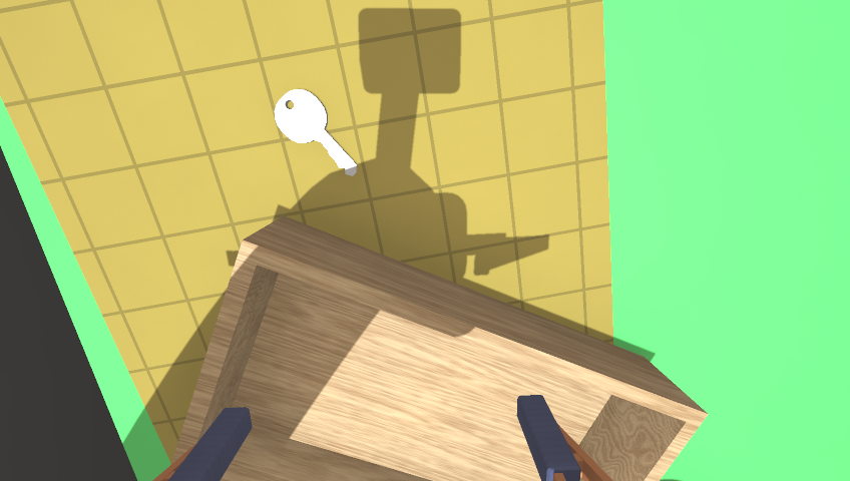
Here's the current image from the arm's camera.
how much do we shift the wrist sideways to center the fingers on the key
Reply in plain English.
4 centimeters to the left or so.
Compute the displacement from the fingertips to pixel x=604, y=215 in the end-effector frame. Reply in plain English.
11 centimeters to the right, 4 centimeters up and 10 centimeters forward from the fingertips.
Left/right offset of pixel x=262, y=95 with respect to the end effector? Reply in plain English.
From here, 6 centimeters to the left.
How far are the gripper fingertips from the tray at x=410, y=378? Reply in plain English.
Around 11 centimeters, I'd say.
My camera shows the key; should I move up or down in this frame to point straight at it? Reply in plain English.
Up from the camera's view.
What's the left-right and up-down distance between where the gripper is pointing and pixel x=37, y=136? Reply in plain English.
Translate 17 centimeters to the left and 8 centimeters up.
Approach-axis distance from fingertips to the key, please. Reply in plain English.
9 centimeters along the approach axis.
